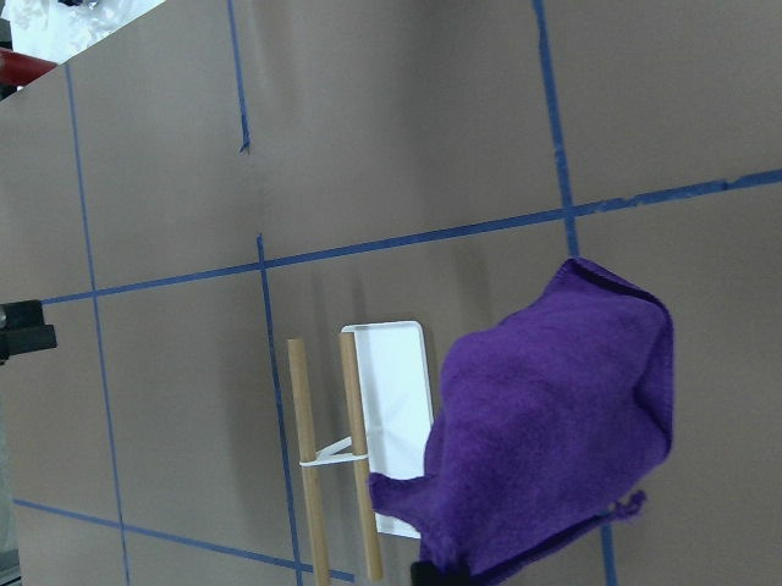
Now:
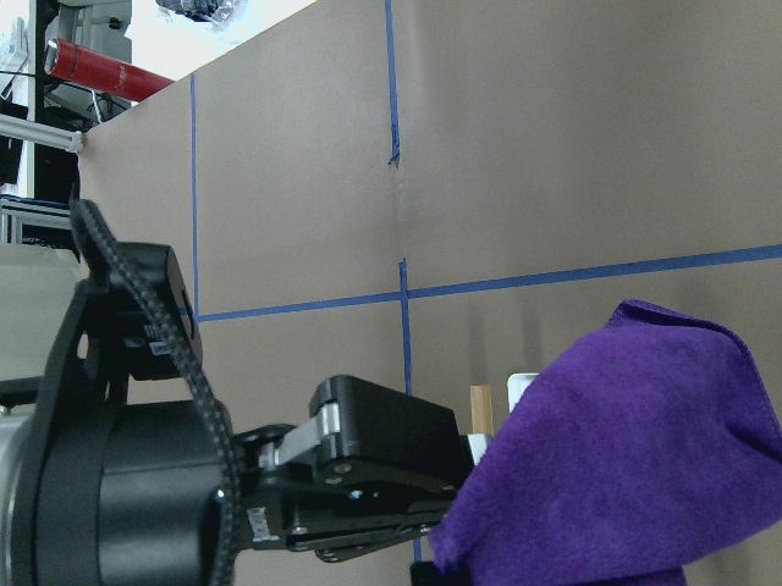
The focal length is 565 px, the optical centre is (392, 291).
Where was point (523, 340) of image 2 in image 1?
[352, 298]
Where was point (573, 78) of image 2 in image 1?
[376, 79]
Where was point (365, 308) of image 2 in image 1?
[233, 278]
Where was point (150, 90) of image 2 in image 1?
[32, 75]
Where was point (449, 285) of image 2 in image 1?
[295, 255]
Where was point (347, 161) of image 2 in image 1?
[208, 148]
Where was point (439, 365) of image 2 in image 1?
[292, 323]
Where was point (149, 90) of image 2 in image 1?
[31, 75]
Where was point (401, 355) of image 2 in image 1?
[263, 316]
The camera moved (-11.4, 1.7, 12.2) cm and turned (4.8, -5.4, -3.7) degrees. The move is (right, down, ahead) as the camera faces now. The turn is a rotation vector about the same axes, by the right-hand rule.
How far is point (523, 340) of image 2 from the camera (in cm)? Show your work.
In image 1: (352, 298)
Lens distortion: small
Corrected for the turn = (352, 298) rotated by (-4.8, 5.4, 3.7) degrees = (403, 345)
Disparity in x = 403 - 523 = -120 px
Pixels from centre = 403 - 392 = 11 px
Depth = (focal length × move right - pixels from centre × move ahead) / disparity = (565 × (-11.4) - 11 × 12.2) / (-120) = (-6441 - 134.2) / (-120) = -6575.2 / (-120) = 54.8 cm
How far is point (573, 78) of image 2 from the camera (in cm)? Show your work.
In image 1: (376, 79)
Lens distortion: small
Corrected for the turn = (376, 79) rotated by (-4.8, 5.4, 3.7) degrees = (441, 132)
Disparity in x = 441 - 573 = -132 px
Pixels from centre = 441 - 392 = 49 px
Depth = (focal length × move right - pixels from centre × move ahead) / disparity = (565 × (-11.4) - 49 × 12.2) / (-132) = (-6441 - 597.8) / (-132) = -7038.8 / (-132) = 53.3 cm
